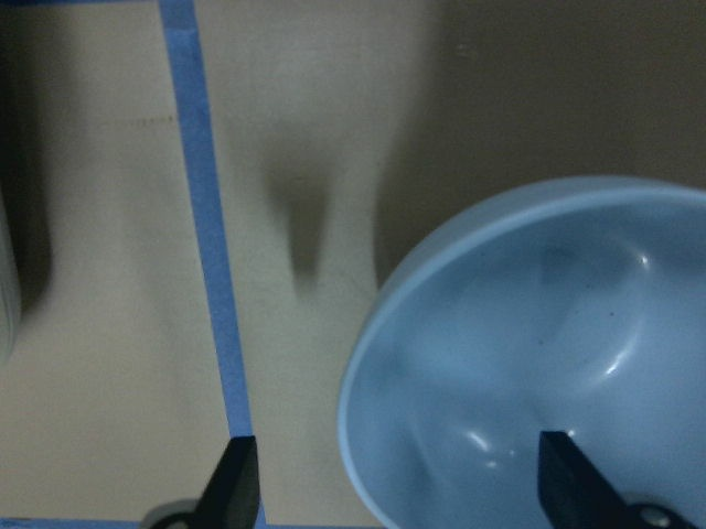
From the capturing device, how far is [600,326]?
181mm

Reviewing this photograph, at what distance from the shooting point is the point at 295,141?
161mm

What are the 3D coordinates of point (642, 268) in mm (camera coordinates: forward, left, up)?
(166, -93, -1)

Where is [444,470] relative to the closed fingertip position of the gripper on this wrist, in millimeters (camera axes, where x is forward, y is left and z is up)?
(23, -19, -15)

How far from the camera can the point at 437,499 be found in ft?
0.577

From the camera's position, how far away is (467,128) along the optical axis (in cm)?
15.8

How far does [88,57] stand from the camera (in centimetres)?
15.0

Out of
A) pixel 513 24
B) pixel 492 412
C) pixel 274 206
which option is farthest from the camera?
pixel 492 412

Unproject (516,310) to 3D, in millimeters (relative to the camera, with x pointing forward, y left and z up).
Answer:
(181, -57, -15)

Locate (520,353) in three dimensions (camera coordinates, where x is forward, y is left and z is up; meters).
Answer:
(0.189, -0.061, -0.032)

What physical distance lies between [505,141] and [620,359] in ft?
0.298

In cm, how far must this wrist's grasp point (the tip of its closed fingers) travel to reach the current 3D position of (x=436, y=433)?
3.2

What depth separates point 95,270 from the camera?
185mm

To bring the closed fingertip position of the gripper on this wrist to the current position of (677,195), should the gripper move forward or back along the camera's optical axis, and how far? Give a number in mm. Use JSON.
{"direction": "back", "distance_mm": 42}

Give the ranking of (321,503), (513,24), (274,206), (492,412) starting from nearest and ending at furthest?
(513,24)
(274,206)
(492,412)
(321,503)

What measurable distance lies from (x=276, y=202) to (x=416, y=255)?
50 mm

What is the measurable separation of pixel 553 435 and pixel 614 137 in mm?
92

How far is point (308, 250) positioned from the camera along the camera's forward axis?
17.9cm

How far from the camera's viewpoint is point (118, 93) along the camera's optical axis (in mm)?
155

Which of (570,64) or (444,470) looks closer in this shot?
(570,64)

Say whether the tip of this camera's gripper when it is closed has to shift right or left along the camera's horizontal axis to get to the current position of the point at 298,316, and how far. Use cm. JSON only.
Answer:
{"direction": "left", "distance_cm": 3.4}

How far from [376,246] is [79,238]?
104 millimetres

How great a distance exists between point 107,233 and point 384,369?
0.106m

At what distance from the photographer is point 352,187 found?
0.168 m

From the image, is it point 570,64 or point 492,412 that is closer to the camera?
point 570,64

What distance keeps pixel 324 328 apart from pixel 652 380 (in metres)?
0.119

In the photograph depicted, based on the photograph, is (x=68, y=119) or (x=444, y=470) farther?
(x=444, y=470)
